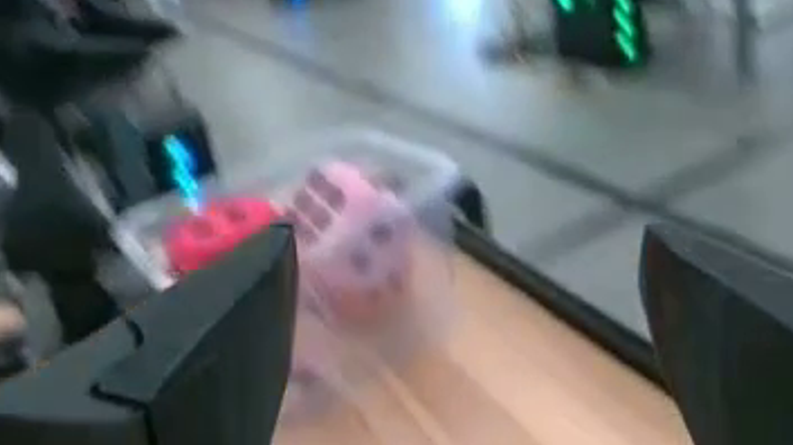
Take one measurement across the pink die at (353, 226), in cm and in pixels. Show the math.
Actual span ≈ 13.5 cm
Opposite edges: (340, 162), (374, 323)
Apparent span = sqrt((374 - 340)^2 + (323 - 162)^2) = 165 px
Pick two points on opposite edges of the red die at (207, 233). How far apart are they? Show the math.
Actual span ≈ 8.3 cm
Opposite edges: (166, 256), (267, 201)
Apparent span = sqrt((267 - 166)^2 + (256 - 201)^2) = 115 px
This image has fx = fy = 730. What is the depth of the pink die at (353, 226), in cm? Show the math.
Depth = focal length * actual span / apparent span = 730 * 13.5 / 165 = 59.7 cm
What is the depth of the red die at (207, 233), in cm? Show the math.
Depth = focal length * actual span / apparent span = 730 * 8.3 / 115 = 52.7 cm
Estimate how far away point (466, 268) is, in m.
0.73
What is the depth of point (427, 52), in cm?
459.0
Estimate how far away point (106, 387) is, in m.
0.06
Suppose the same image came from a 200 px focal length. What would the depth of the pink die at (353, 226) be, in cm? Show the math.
Depth = focal length * actual span / apparent span = 200 * 13.5 / 165 = 16.4 cm
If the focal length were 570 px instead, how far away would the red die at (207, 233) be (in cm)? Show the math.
Depth = focal length * actual span / apparent span = 570 * 8.3 / 115 = 41.1 cm
